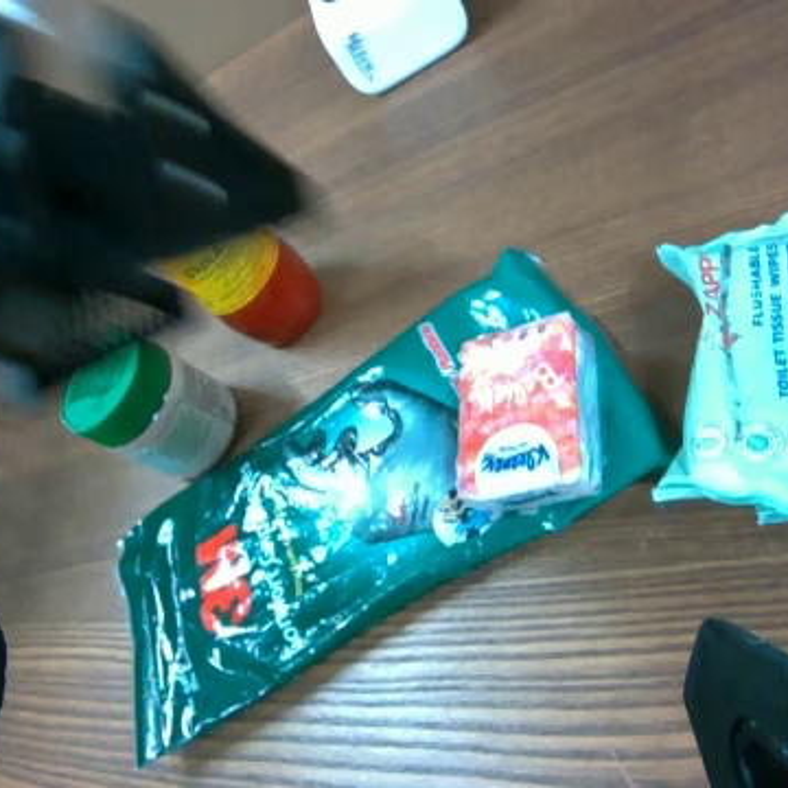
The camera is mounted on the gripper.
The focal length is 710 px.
### If this photo were flipped upside down, would the green pouch appear above the green lid?
yes

### If the photo were flipped horizontally, which side would the green lid be on, right or left?
right

### Placing cropped thumbnails of the green lid and the green pouch side by side in their original left-to-right order, which would be at the left end, the green pouch or the green lid?
the green lid

